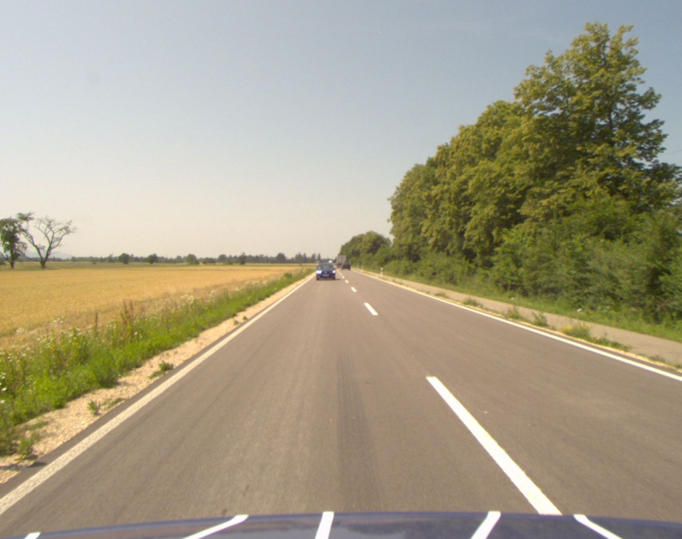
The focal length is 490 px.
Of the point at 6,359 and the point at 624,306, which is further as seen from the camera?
the point at 624,306

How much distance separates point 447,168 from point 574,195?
888 inches

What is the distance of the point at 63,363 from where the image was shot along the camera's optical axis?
8193mm

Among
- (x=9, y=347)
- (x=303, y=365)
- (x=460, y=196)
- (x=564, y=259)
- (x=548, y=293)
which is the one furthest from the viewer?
(x=460, y=196)

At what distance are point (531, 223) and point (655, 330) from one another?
13.5 meters

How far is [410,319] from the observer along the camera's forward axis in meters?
14.2

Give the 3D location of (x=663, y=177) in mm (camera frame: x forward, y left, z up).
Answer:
(25943, -16773, 4792)

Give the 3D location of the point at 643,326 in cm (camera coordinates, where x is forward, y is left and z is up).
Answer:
(1436, -873, -165)

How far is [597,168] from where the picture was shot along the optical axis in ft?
83.0

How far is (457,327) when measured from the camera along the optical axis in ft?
41.0

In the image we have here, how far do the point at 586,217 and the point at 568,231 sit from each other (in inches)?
99.3

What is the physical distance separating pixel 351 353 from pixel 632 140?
22.5 metres

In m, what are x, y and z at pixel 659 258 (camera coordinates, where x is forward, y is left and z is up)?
(13.81, -8.81, 0.31)

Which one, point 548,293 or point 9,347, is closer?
point 9,347

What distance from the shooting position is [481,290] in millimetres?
29699

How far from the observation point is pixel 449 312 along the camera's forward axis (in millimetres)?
16346

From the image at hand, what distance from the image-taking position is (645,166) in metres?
24.8

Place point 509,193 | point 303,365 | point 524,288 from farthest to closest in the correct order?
point 509,193
point 524,288
point 303,365

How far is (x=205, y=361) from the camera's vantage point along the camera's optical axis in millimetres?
8530

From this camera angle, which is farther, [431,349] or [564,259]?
[564,259]

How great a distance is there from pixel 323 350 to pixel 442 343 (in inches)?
101

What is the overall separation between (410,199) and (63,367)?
61.2 metres

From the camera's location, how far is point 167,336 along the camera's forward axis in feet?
40.0
